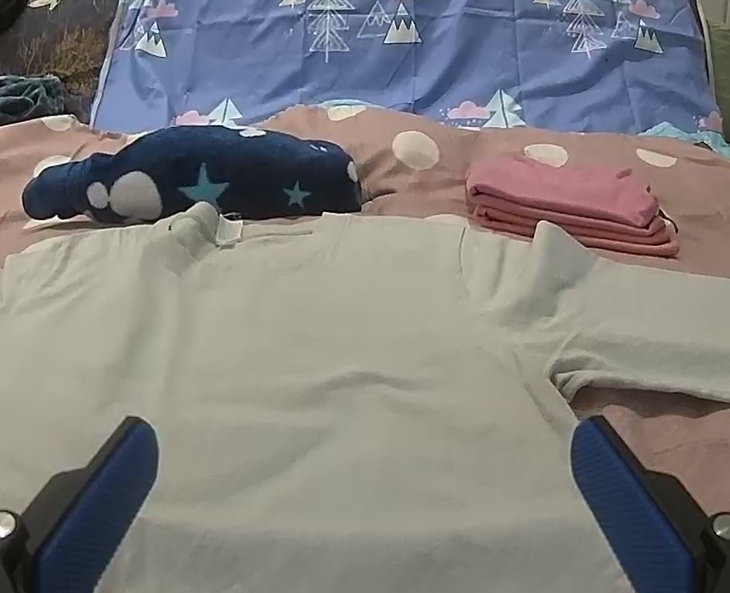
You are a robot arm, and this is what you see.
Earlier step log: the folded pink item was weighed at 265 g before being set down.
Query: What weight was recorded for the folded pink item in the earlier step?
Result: The folded pink item was recorded at 265 g.
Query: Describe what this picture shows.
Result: A pale long-sleeved top is spread out in front of two blue gripper fingers, with a navy star-patterned bundle and a folded pink cloth item behind it on polka-dot fabric.
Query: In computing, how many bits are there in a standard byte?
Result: Eight bits
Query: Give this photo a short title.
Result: Laundry Folding on a Bed
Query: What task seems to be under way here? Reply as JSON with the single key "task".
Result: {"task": "folding clothes"}
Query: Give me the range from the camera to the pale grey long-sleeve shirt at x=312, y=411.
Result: 27.0 cm
